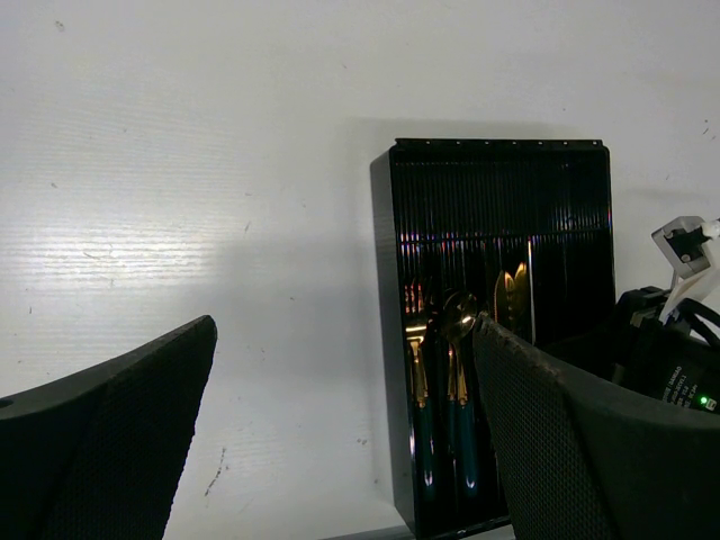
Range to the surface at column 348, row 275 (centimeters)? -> 38 cm
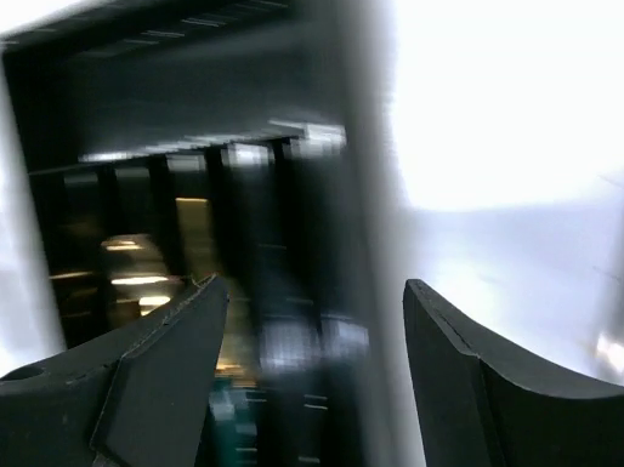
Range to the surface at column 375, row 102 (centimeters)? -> 25 cm
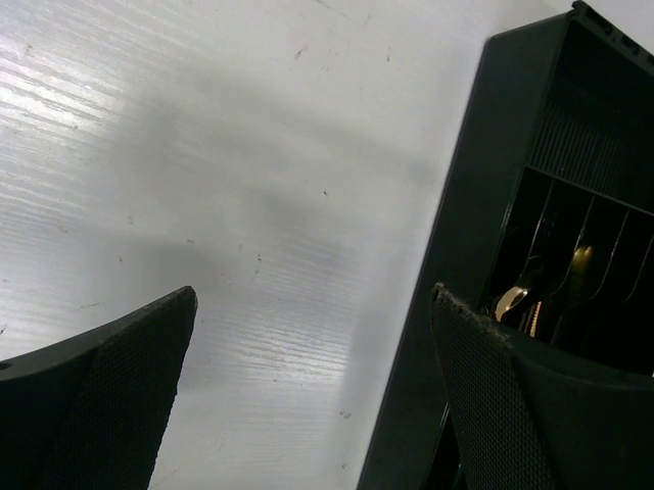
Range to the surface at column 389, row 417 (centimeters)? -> 26 cm
